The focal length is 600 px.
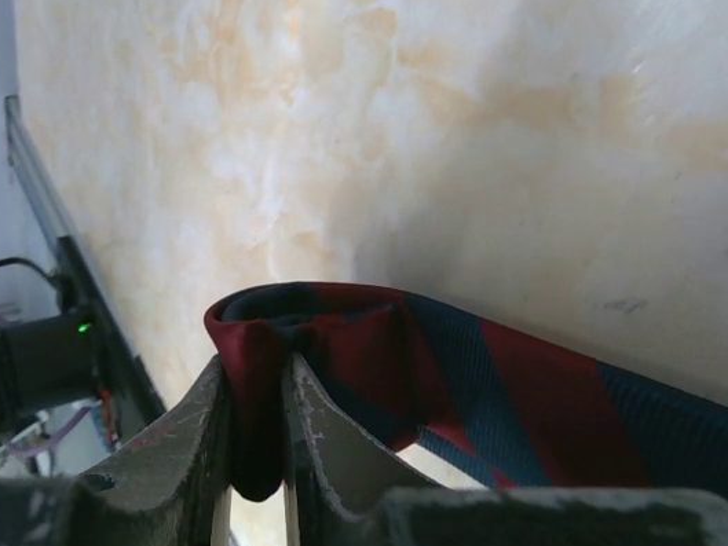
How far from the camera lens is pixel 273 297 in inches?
6.08

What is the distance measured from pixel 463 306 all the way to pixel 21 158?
53.7 centimetres

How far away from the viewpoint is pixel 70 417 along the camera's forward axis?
513 mm

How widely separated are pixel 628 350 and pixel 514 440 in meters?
0.030

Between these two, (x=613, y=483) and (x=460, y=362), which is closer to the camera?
(x=613, y=483)

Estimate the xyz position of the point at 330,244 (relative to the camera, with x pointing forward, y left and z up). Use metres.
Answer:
(0.181, 0.011, 0.009)

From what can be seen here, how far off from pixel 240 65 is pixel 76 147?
23.9cm

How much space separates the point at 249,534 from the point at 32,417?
192mm

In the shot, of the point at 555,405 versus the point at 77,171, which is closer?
the point at 555,405

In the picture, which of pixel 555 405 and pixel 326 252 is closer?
pixel 555 405

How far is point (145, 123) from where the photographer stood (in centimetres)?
27.9

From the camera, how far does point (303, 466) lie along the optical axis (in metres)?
0.081

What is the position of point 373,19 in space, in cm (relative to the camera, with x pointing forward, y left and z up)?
(15.1, -0.2, 6.3)

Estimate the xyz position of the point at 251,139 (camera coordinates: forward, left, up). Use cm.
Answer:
(20.6, 4.0, 4.7)

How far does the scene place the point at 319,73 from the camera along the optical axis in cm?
17.0

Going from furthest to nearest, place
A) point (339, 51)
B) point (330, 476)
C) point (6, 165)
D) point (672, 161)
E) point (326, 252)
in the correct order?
1. point (6, 165)
2. point (326, 252)
3. point (339, 51)
4. point (672, 161)
5. point (330, 476)

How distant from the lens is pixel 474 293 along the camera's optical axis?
0.468ft

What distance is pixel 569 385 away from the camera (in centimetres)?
12.0

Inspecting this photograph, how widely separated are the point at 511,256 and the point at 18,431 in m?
0.349

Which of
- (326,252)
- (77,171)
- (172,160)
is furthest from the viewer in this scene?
(77,171)

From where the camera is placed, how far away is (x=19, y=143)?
530 millimetres

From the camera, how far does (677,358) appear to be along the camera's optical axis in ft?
0.363

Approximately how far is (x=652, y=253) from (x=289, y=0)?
124 mm
